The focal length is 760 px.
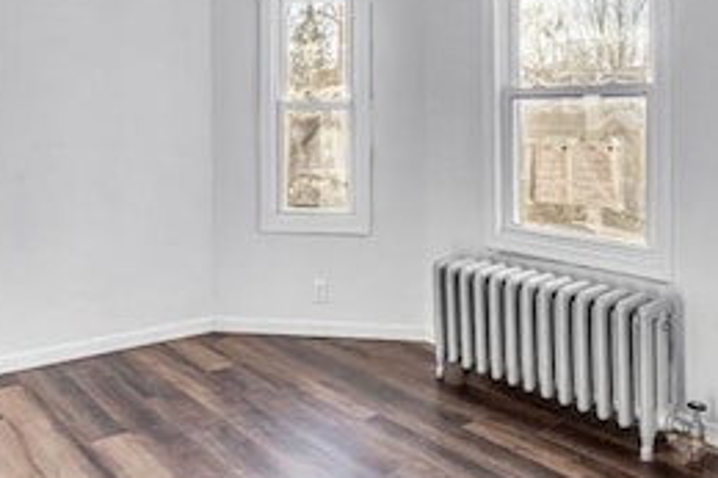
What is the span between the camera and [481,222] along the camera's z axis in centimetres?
422

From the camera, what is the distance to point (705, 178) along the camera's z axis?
3.26 meters

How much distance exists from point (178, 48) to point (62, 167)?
100cm

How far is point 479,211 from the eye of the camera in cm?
424

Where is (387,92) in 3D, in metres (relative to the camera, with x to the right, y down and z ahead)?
(0.16, -0.89, 4.47)

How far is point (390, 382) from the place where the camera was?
404 centimetres

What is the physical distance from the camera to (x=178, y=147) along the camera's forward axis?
454cm

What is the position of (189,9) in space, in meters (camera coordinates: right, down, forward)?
(-1.05, -1.42, 4.44)

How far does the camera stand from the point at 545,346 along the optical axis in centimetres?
355

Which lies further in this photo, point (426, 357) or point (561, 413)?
point (426, 357)

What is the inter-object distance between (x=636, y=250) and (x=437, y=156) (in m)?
1.28

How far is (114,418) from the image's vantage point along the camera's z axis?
3.54m

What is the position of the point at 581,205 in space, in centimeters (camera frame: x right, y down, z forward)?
(106, -19, 381)

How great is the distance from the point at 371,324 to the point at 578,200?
1.52 metres

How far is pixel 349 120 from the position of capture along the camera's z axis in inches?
180

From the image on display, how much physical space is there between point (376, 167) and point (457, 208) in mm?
541

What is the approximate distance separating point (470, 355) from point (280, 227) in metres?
1.44

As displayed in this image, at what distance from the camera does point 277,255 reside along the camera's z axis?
475 centimetres

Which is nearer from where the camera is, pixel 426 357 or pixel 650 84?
pixel 650 84

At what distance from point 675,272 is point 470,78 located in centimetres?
144
